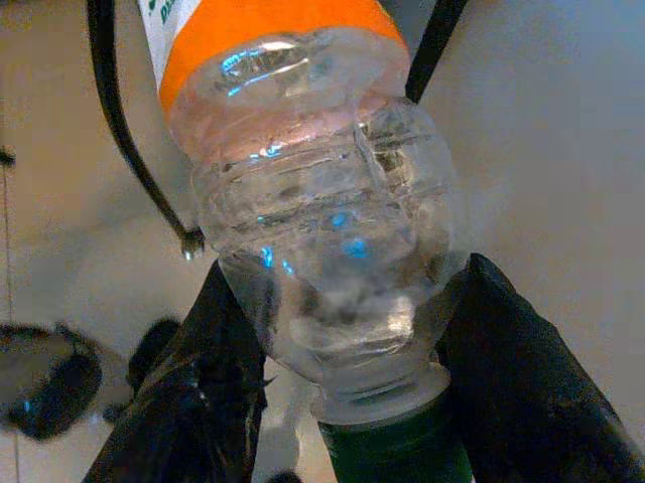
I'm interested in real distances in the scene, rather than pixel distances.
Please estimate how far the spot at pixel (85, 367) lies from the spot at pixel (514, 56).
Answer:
495 mm.
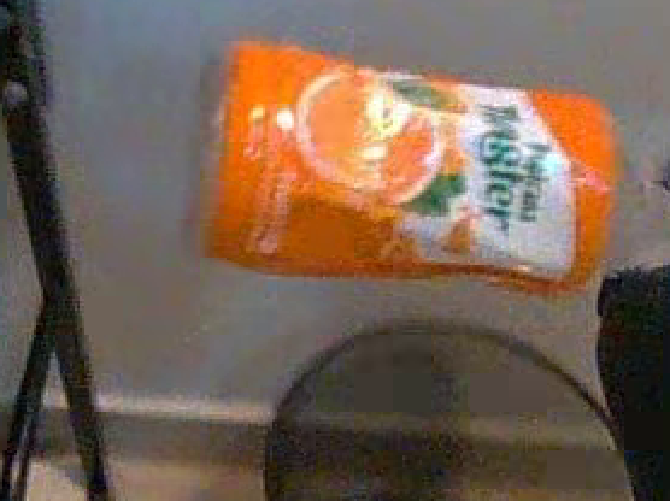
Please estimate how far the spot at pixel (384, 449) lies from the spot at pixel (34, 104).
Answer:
501 mm.
